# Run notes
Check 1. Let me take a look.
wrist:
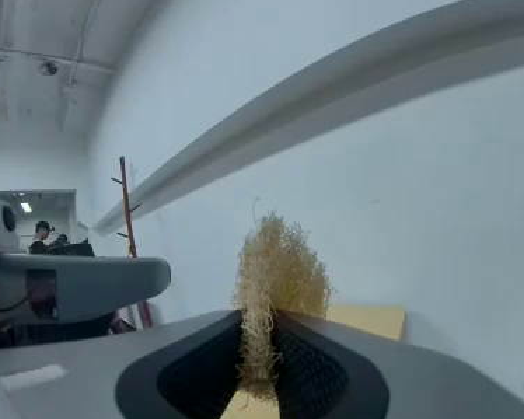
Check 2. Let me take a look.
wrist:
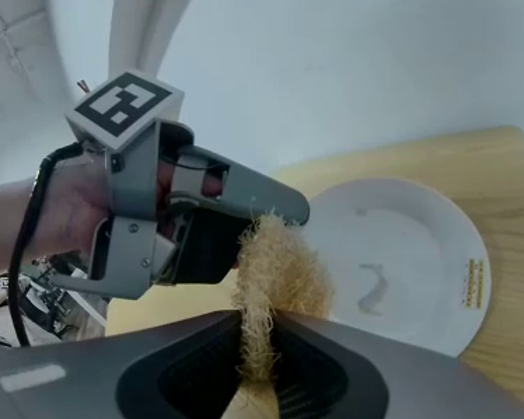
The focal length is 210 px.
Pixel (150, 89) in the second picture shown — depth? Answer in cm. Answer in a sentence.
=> Pixel (150, 89) in the second picture shown appears at a camera distance of 13.2 cm.
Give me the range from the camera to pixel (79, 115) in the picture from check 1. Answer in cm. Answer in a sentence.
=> The depth of pixel (79, 115) in the picture from check 1 is 239.2 cm.
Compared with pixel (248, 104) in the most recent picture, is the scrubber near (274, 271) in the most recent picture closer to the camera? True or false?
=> true
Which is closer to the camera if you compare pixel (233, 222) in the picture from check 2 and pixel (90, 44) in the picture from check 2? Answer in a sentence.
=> Of the two, pixel (233, 222) in the picture from check 2 and pixel (90, 44) in the picture from check 2, the one nearest the camera is pixel (233, 222) in the picture from check 2.
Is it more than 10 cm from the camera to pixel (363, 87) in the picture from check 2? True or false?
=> true
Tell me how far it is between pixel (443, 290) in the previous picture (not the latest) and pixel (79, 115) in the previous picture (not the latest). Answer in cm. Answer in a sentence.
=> distance from pixel (443, 290) in the previous picture (not the latest) to pixel (79, 115) in the previous picture (not the latest) is roughly 407.4 cm
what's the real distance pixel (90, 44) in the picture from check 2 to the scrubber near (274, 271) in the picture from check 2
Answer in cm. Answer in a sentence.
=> The 3D distance between pixel (90, 44) in the picture from check 2 and the scrubber near (274, 271) in the picture from check 2 comes to 129.1 cm.
